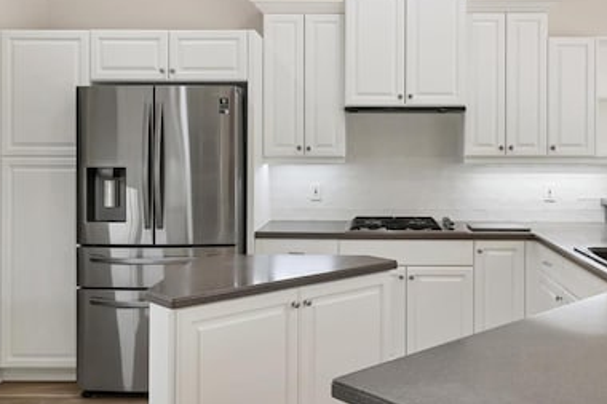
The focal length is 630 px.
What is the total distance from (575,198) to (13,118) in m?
3.58

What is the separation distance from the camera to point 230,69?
3.69 meters

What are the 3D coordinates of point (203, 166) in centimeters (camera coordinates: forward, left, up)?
(354, 55, 20)

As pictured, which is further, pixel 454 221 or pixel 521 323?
pixel 454 221

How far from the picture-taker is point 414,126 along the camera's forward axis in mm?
4183

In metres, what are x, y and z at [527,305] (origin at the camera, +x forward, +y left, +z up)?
(3.64, -1.32, -0.61)

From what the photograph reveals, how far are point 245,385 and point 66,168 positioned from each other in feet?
6.96

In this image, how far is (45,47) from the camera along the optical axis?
3.75 meters

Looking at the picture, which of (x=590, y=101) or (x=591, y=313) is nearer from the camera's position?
(x=591, y=313)

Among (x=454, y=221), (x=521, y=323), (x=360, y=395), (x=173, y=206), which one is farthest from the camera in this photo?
(x=454, y=221)

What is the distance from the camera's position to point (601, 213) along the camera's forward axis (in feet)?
13.5

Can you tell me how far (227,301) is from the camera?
2173 millimetres

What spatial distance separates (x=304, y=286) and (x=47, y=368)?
2.25 m

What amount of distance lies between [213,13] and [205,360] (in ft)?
9.32

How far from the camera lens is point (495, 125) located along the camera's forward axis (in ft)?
12.6

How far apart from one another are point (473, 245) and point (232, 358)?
1.94m

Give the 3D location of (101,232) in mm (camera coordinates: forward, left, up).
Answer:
(3622, 1115, -161)

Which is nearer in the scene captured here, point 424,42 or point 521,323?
point 521,323

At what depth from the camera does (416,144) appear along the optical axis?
13.8 ft

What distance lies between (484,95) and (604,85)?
844mm

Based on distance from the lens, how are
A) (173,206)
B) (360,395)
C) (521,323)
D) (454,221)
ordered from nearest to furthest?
(360,395)
(521,323)
(173,206)
(454,221)

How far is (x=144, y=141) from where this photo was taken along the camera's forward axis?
3537 mm

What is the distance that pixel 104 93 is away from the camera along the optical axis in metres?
3.56
